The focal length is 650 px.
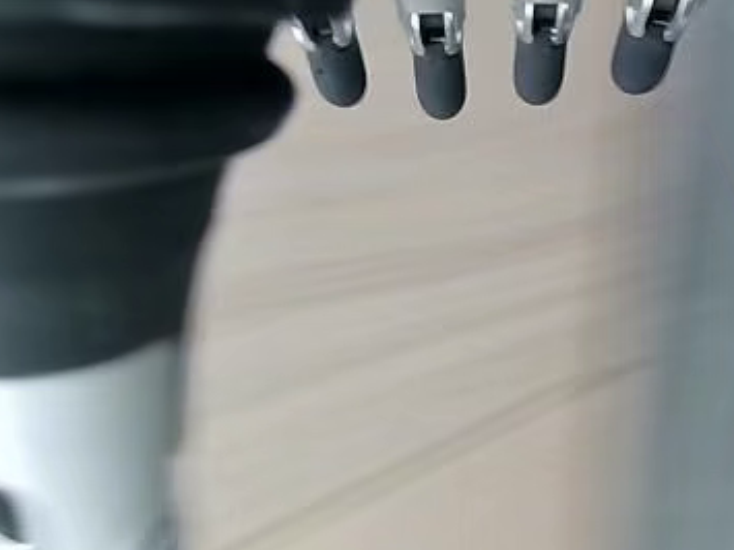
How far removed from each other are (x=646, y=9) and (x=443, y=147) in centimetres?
42.9

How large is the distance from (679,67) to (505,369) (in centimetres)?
36.2

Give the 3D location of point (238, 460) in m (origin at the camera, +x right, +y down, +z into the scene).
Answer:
(-0.090, 0.131, 0.480)

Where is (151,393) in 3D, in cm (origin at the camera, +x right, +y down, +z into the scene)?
(-2.5, 1.4, 8.0)

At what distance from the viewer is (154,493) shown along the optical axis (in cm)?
8.9

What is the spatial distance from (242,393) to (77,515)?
1.307ft

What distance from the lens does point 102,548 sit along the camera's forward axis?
0.286 ft

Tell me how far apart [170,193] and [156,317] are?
16 mm

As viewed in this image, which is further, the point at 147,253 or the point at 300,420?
the point at 300,420

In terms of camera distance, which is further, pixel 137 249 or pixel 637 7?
pixel 637 7

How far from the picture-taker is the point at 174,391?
84 mm

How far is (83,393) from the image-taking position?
2.83 inches

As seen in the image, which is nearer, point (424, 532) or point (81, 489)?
point (81, 489)

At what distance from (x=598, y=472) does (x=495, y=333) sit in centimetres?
22.5

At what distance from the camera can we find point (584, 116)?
0.738m

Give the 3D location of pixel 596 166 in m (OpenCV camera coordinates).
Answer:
(0.256, -0.121, 0.706)

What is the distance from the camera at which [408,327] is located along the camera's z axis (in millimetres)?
596

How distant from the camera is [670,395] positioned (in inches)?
27.01

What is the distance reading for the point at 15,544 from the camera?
8.2 cm

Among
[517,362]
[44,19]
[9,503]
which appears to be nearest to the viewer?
[44,19]

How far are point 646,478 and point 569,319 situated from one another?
7.69 inches

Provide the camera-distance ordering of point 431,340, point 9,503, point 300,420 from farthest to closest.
point 431,340
point 300,420
point 9,503

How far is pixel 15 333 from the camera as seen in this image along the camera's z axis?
0.058m
